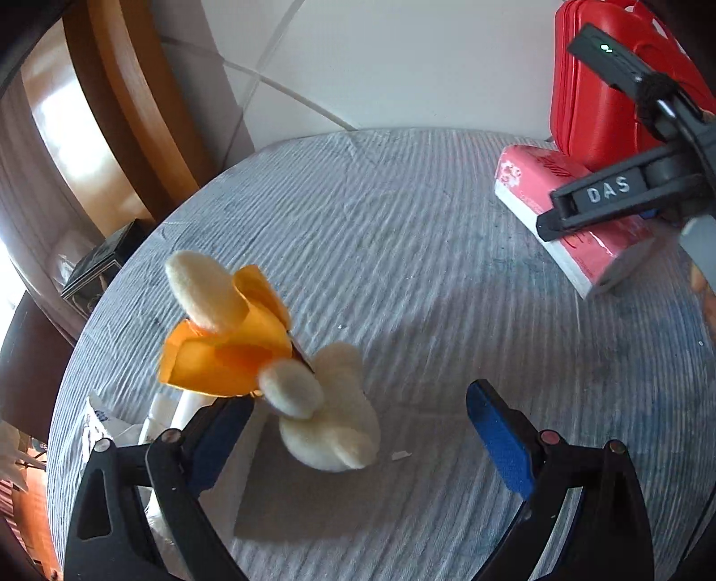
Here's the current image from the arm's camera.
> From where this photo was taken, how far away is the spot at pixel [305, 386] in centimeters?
8.5 centimetres
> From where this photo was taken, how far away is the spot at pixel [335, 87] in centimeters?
31.6 centimetres
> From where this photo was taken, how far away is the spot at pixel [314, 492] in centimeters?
11.1 centimetres
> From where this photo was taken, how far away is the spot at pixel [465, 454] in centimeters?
11.0 centimetres
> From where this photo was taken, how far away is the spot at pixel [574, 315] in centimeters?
13.7 centimetres
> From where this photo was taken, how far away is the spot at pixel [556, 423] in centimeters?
10.6 centimetres
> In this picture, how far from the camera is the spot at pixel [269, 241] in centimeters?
22.9 centimetres
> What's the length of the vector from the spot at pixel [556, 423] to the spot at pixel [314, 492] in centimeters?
12.9 centimetres
